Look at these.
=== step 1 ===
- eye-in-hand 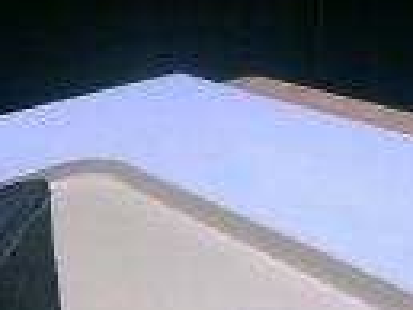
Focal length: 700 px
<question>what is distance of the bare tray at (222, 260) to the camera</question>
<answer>0.355 m.</answer>
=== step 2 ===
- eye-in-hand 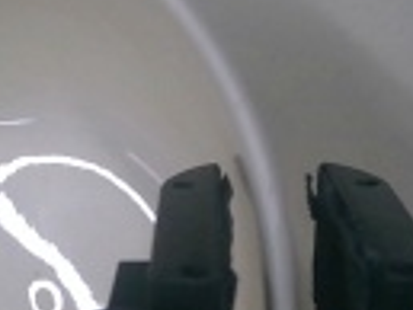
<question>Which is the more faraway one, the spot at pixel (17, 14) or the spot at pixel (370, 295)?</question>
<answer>The spot at pixel (17, 14).</answer>
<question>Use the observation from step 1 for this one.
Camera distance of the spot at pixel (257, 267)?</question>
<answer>0.346 m.</answer>
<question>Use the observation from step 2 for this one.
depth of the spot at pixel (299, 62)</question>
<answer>0.145 m.</answer>
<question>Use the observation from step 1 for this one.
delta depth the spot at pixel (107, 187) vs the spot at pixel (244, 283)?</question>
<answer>0.117 m.</answer>
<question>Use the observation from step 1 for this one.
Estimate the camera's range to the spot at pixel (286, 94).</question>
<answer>0.703 m.</answer>
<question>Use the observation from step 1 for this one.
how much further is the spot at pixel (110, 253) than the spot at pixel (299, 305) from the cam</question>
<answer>0.054 m.</answer>
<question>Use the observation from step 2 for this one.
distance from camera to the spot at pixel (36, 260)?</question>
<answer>0.145 m.</answer>
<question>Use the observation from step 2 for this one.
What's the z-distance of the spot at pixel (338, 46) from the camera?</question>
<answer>0.143 m.</answer>
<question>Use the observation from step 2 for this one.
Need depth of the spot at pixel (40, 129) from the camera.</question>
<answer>0.144 m.</answer>
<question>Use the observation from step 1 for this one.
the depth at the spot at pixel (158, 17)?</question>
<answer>1.415 m.</answer>
